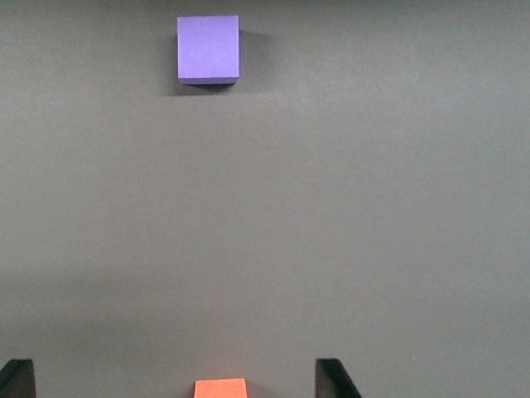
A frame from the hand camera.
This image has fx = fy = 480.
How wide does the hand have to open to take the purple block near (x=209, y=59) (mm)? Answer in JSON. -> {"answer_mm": 60}
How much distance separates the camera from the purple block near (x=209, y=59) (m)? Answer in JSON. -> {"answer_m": 0.476}
